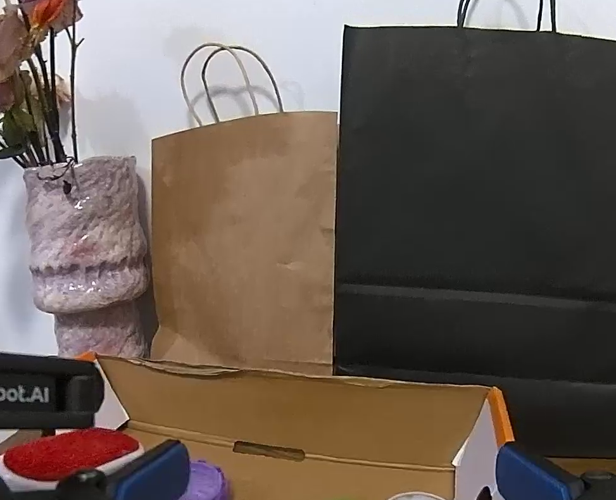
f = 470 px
- ok so the surface at (x=411, y=164) and the brush located at (x=71, y=453), which one is further away from the camera in this shot
- The farther one is the surface at (x=411, y=164).
- which one closer to camera, the ball located at (x=204, y=488) or the surface at (x=40, y=416)?
- It looks like the surface at (x=40, y=416) is nearer.
- Assess if the surface at (x=445, y=33) is at a larger distance from the camera than the surface at (x=80, y=88).
- Nope
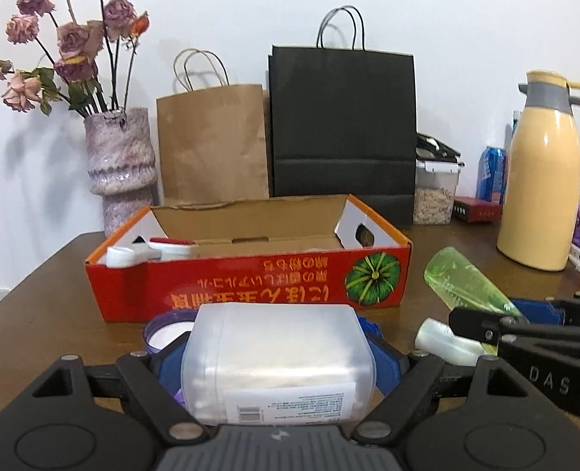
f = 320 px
- ok so the green bottle located at (x=464, y=282) and the open red cardboard box located at (x=249, y=281), which one is further away from the camera in this shot
- The farther one is the open red cardboard box.
- which one closer to camera, the brown wooden table located at (x=37, y=298) or the surface at (x=191, y=173)?
- It looks like the brown wooden table located at (x=37, y=298) is nearer.
- Assess if the purple-rimmed lid located at (x=165, y=329) is at a larger distance from the camera than the surface at (x=7, y=219).
- Nope
